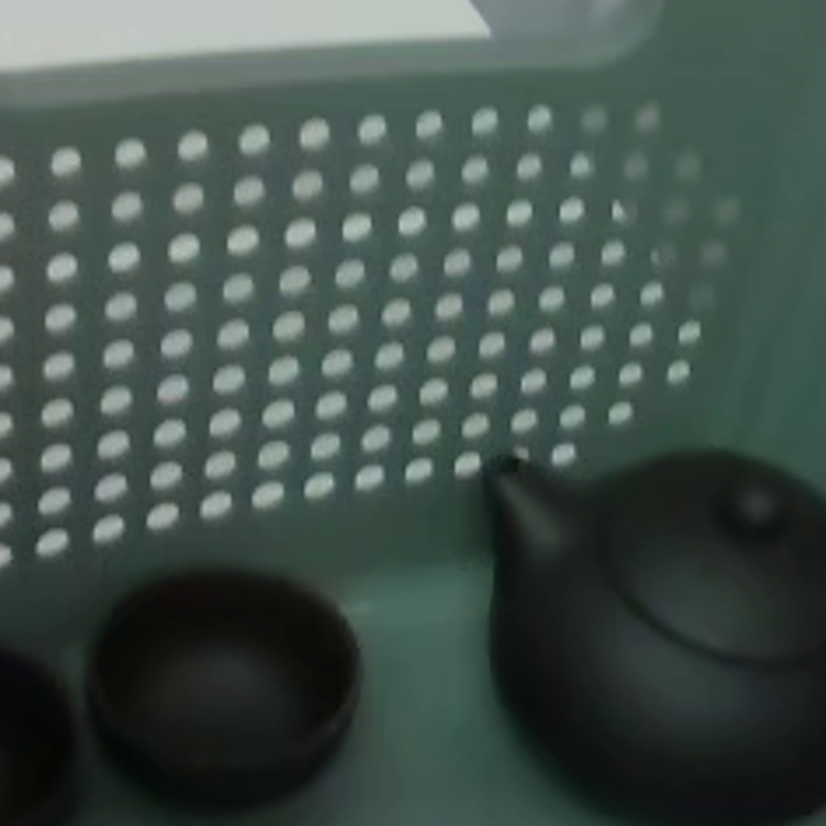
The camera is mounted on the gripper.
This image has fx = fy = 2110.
- Would the horizontal pixel coordinate of the centre be larger than that of the small dark dish at (x=225, y=670)?
- yes
- To slide the small dark dish at (x=225, y=670) toward the centre of the photo, which side of it should I push, right or left?
- left
- Laying a cloth over one half of the frame, left or right, which half leaves the dark teapot at (x=708, y=659) uncovered?
- left
